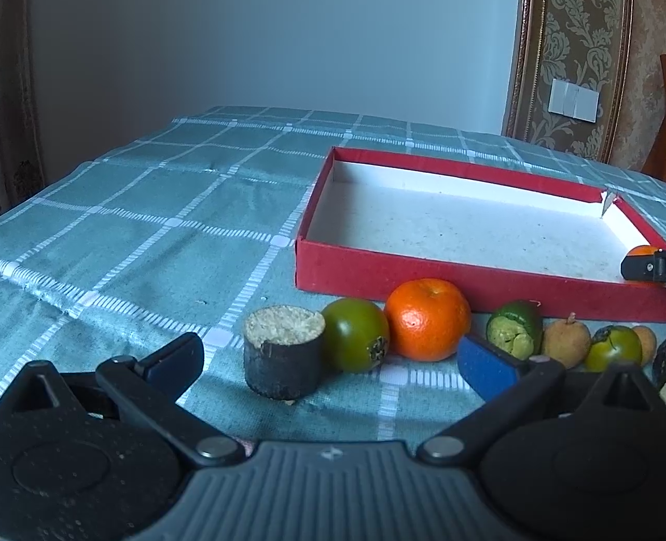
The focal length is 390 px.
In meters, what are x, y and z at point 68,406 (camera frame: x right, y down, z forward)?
(-0.056, 0.030, 0.065)

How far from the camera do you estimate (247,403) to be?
158 mm

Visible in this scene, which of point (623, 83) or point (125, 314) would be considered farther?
point (623, 83)

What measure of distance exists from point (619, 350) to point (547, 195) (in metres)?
0.25

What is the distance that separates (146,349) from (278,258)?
0.11 m

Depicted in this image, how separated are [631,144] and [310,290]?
4.144ft

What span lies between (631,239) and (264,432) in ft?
1.24

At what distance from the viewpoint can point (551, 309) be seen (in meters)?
0.21

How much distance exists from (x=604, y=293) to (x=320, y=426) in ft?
0.62

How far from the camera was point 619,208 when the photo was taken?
332 millimetres

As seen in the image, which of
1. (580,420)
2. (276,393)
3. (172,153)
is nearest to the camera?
(580,420)

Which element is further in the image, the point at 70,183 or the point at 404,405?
the point at 70,183

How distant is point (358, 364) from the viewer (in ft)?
0.56

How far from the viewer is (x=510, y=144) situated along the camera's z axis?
0.60 metres

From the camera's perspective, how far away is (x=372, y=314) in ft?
0.56

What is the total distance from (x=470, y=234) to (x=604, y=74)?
911 millimetres

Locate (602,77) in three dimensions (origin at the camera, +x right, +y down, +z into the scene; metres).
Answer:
(0.733, -0.505, 0.754)

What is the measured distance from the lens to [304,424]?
15.2 cm

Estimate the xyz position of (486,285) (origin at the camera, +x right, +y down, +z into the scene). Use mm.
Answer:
(85, 9, 203)

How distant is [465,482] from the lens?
53 mm

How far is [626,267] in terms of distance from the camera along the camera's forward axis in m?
0.22

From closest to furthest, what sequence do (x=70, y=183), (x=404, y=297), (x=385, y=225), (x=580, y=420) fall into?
(x=580, y=420) < (x=404, y=297) < (x=385, y=225) < (x=70, y=183)

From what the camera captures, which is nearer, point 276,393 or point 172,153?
point 276,393
